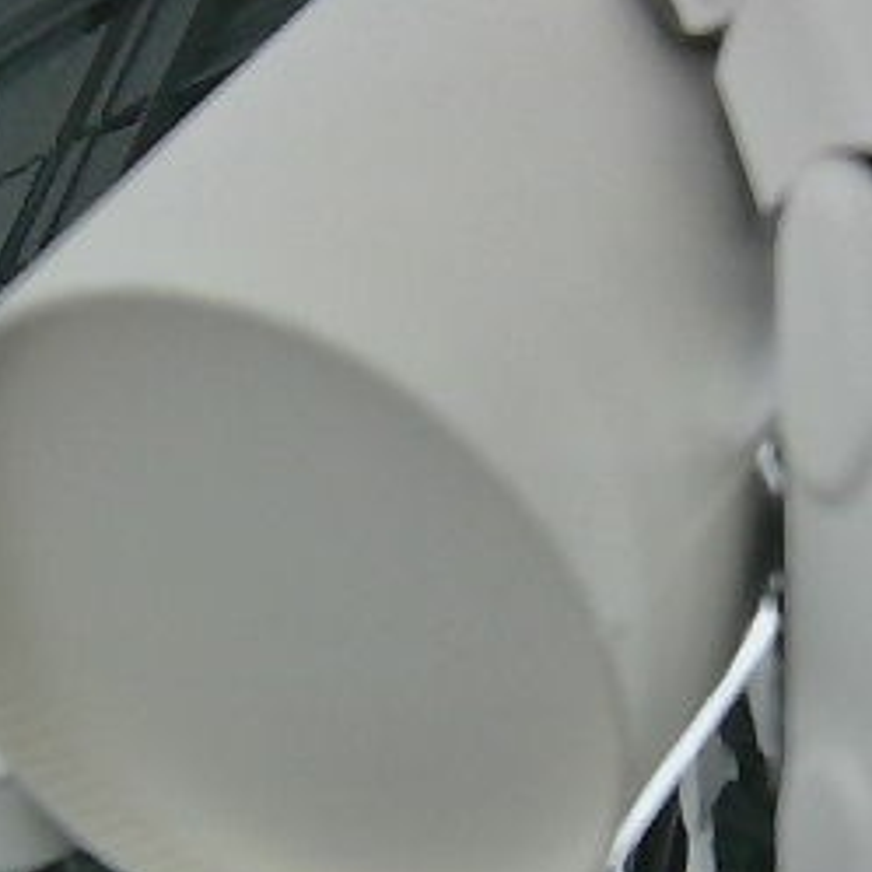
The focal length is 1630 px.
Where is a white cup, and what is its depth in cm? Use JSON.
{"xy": [327, 495], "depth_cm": 9.7}
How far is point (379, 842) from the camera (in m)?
0.11
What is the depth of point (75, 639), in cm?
11.3
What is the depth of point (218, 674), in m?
0.11
